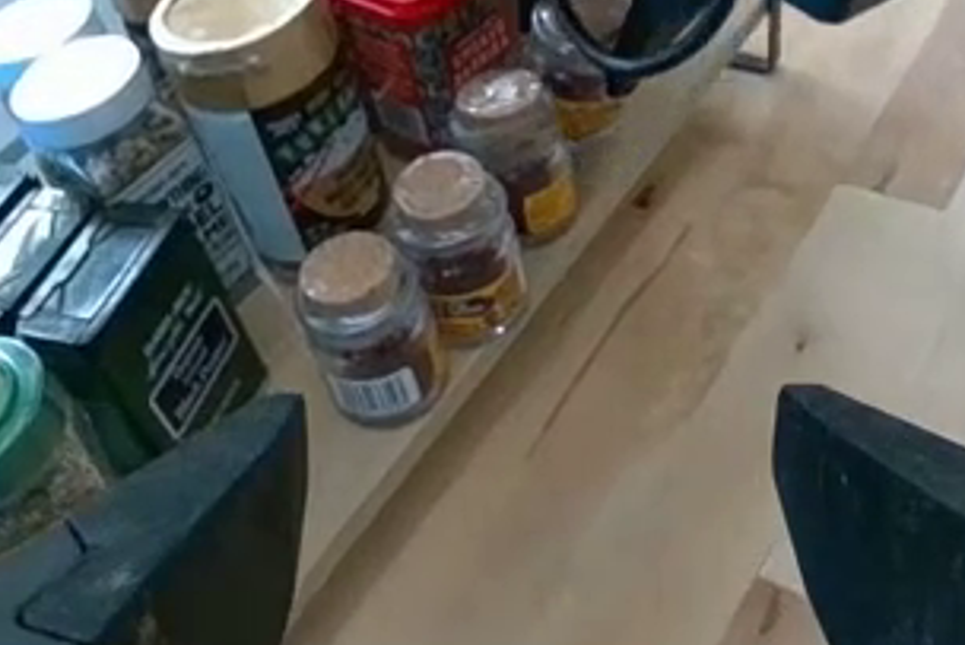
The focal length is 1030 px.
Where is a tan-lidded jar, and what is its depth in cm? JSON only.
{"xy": [242, 27], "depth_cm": 32.1}
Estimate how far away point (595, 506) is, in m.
0.355
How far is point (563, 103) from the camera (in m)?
0.403
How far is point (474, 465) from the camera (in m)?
0.377
